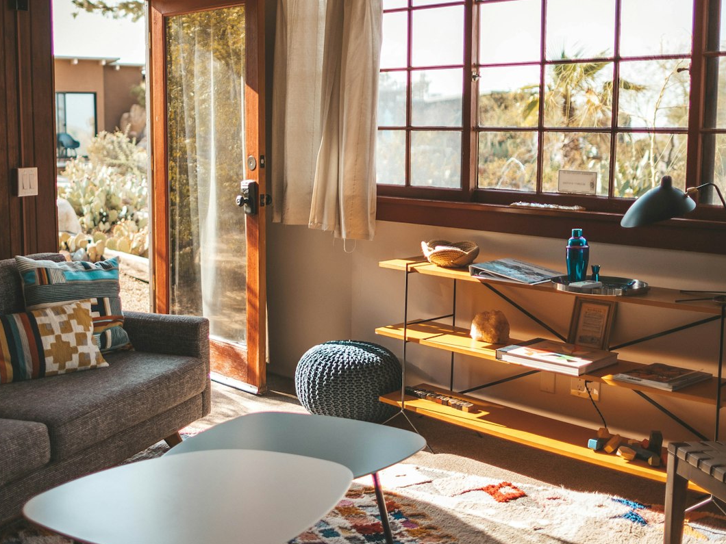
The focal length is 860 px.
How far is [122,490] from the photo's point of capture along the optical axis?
216 cm

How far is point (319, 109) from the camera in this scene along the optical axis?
4215 mm

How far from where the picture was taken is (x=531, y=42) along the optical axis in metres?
3.66

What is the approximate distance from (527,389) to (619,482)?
59cm

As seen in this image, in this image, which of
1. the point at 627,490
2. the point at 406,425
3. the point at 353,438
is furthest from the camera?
the point at 406,425

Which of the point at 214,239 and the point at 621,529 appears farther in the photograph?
the point at 214,239

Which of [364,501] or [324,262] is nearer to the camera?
[364,501]

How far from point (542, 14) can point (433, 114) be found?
0.66 m

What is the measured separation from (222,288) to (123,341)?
41.3 inches

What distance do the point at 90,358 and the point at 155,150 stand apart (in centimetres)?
166

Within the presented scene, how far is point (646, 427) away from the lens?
11.4 feet

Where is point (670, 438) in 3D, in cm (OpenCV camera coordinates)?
(115, 63, 342)

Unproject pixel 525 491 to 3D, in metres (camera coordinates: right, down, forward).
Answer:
(0.58, 0.79, 3.21)

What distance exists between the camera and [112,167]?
8349 mm

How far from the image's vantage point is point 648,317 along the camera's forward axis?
3453mm

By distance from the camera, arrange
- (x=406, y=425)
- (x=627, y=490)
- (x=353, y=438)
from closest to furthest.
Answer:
(x=353, y=438)
(x=627, y=490)
(x=406, y=425)

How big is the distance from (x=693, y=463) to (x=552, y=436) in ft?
2.64

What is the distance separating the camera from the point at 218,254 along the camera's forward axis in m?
4.46

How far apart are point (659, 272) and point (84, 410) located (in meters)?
2.18

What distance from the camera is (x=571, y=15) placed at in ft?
11.7

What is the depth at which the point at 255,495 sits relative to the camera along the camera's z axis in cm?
215

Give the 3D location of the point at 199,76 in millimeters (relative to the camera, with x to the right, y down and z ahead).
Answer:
(-854, -1024, 4386)
